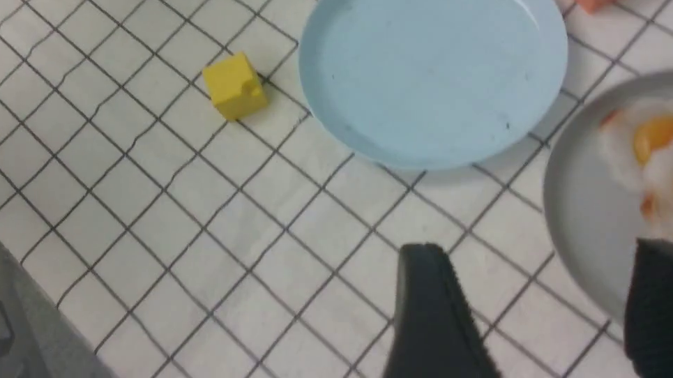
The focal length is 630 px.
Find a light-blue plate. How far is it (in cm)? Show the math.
Position in the image: (434, 42)
Opposite edges: (298, 56), (566, 56)
Size in the image = 566 - 298 = 268 px
Real size: about 18.9 cm
Depth = focal length * real size / size in the image = 630 * 18.9 / 268 = 44.4 cm
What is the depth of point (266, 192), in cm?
46.4
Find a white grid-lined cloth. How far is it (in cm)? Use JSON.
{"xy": [204, 232], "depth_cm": 46.4}
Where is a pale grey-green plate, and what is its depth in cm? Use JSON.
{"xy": [592, 209], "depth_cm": 40.3}
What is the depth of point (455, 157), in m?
0.438
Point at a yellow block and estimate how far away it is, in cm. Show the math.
Position in the image: (232, 79)
Opposite edges: (221, 61), (246, 114)
Size in the image = sqrt((246 - 221)^2 + (114 - 61)^2) = 59 px
Real size: about 4.4 cm
Depth = focal length * real size / size in the image = 630 * 4.4 / 59 = 47.0 cm
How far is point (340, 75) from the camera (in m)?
0.481
